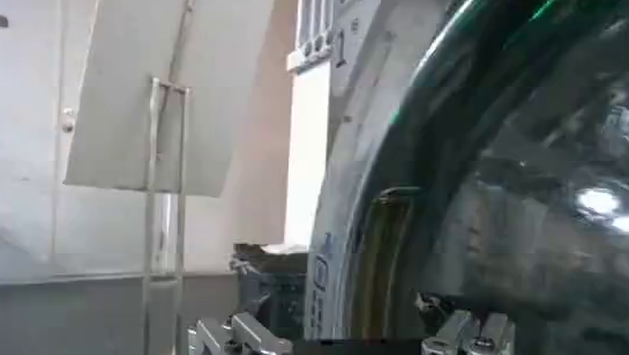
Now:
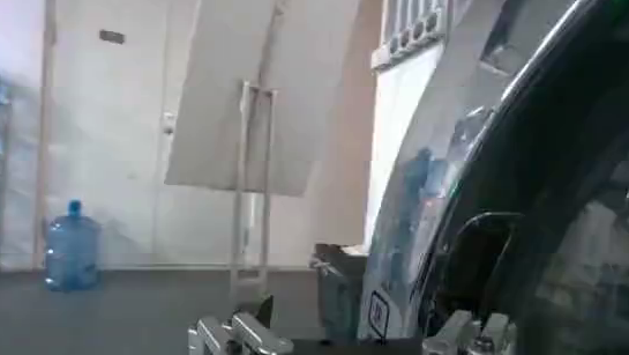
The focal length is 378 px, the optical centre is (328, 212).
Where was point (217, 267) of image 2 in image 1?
[128, 275]
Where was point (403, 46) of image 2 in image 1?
[317, 51]
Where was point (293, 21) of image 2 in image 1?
[205, 19]
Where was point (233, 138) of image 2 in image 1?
[143, 136]
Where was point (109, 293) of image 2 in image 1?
out of view
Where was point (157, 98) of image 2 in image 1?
[53, 93]
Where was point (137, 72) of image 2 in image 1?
[27, 62]
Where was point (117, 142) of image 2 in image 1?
[2, 140]
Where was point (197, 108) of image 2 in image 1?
[102, 103]
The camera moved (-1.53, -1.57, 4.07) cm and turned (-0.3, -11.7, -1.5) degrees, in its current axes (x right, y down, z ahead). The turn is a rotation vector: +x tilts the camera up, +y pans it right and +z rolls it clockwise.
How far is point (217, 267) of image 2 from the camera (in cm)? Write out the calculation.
In image 1: (128, 275)
Lens distortion: small
With the camera's turn undone = (128, 275) rotated by (0.3, 11.7, 1.5) degrees = (217, 264)
Disparity in y = 264 − 267 = -3 px, too small to triangulate
Estimated depth ≈ 301.2 cm
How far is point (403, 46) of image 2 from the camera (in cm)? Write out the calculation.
In image 1: (317, 51)
Lens distortion: small
With the camera's turn undone = (317, 51) rotated by (0.3, 11.7, 1.5) degrees = (399, 47)
Disparity in x = 399 − 403 = -4 px, too small to triangulate
Estimated depth ≈ 171.3 cm
